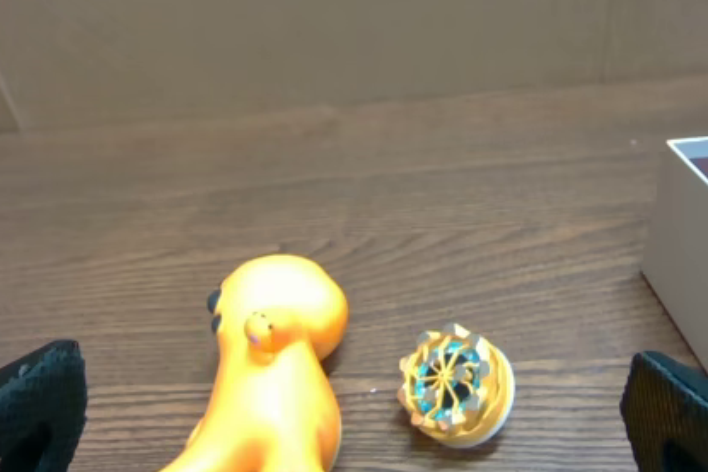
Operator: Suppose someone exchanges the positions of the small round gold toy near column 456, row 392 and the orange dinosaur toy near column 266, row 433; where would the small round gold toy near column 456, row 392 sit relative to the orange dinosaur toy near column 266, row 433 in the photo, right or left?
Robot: left
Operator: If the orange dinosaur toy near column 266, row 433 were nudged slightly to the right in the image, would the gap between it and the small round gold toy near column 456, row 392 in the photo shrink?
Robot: yes
